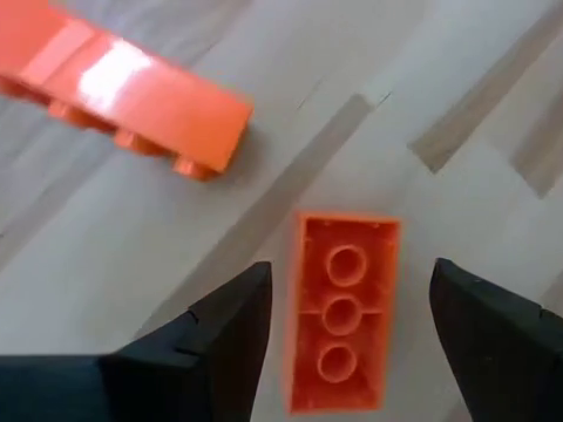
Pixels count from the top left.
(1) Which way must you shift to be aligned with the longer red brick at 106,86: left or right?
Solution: left
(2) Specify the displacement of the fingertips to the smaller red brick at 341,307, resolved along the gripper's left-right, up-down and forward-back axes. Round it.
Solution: 0.00 m left / 0.01 m down / 0.00 m forward
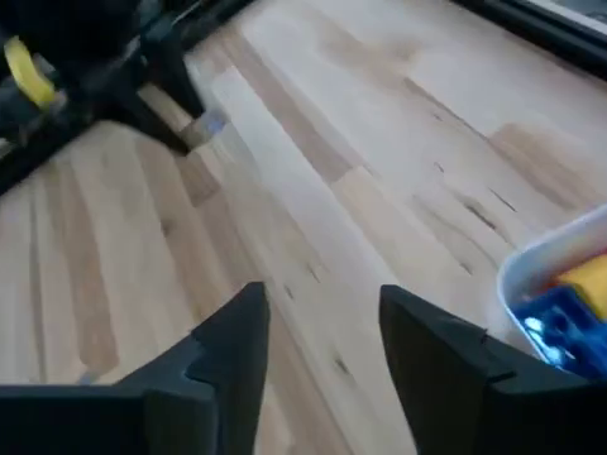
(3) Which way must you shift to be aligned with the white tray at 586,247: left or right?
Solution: right
